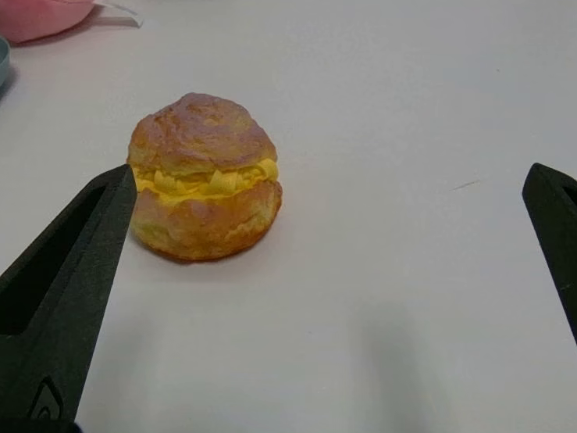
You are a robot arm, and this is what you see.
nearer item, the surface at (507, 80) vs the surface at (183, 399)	the surface at (183, 399)
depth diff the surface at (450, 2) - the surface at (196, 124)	9 in
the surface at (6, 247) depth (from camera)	10 in
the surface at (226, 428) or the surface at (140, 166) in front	the surface at (226, 428)
